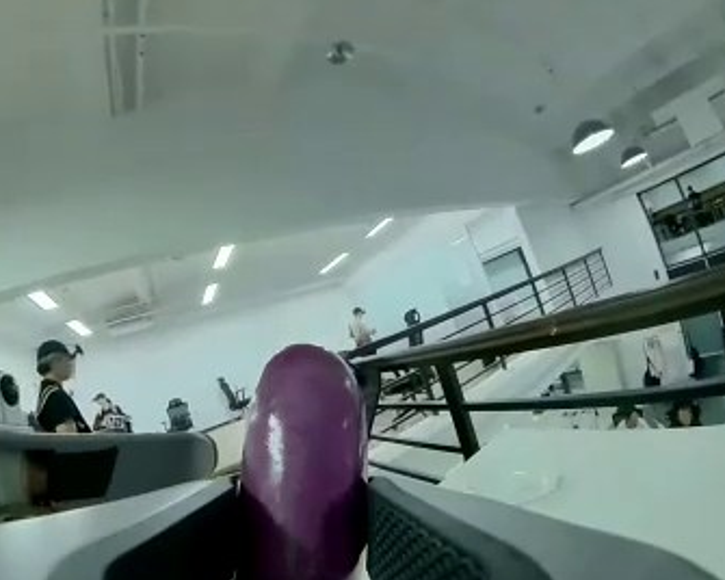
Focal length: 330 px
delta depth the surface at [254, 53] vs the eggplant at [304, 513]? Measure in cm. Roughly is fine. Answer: Around 227cm
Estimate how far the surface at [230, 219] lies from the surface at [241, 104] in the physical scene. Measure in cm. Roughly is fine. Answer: Around 116cm
